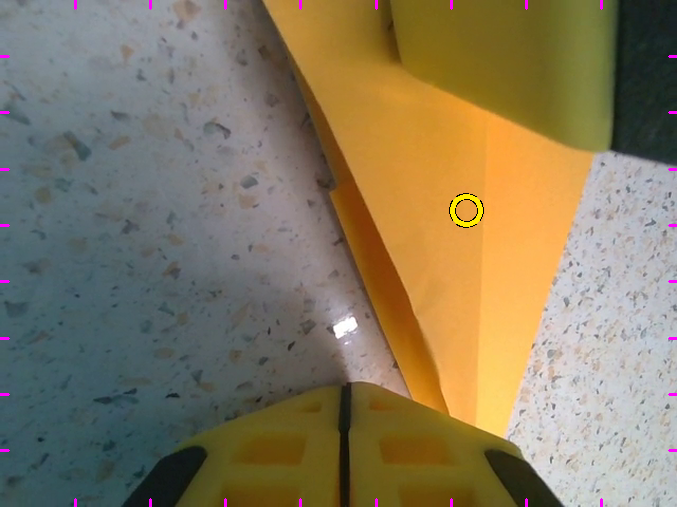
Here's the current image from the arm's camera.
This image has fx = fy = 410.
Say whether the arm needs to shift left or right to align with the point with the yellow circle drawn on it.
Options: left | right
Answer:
right
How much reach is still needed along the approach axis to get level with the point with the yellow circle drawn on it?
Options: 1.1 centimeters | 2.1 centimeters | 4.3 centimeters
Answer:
2.1 centimeters
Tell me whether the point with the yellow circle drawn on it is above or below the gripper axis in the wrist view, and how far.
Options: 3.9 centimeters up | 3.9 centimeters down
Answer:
3.9 centimeters up
